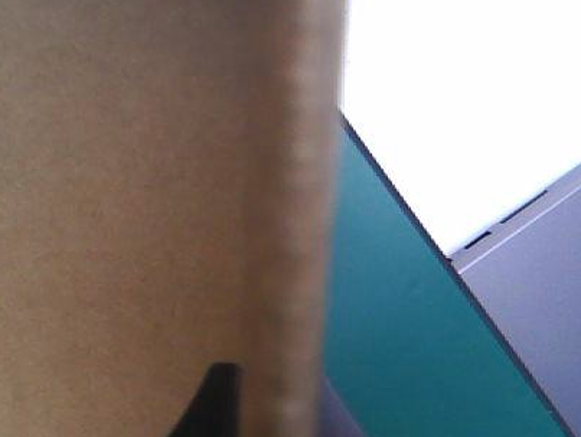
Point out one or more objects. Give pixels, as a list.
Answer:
- box (16,160)

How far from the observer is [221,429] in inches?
3.67

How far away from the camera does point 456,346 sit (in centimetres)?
24.5

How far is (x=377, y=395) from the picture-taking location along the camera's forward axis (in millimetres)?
243

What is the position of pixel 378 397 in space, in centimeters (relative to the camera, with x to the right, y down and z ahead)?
(3.0, 6.1, 24.3)

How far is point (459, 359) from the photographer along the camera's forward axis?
246mm

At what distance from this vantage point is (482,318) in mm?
247

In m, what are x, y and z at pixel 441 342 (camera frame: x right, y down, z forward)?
(0.051, 0.042, 0.244)

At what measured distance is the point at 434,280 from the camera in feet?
0.786

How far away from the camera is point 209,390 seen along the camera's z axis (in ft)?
0.343

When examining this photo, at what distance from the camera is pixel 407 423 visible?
0.808 feet

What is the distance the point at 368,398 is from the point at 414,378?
0.017 metres
